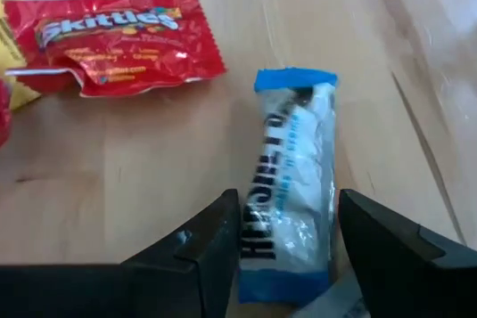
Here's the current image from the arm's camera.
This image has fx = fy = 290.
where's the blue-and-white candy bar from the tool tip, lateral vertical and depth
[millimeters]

4 left, 19 up and 7 back

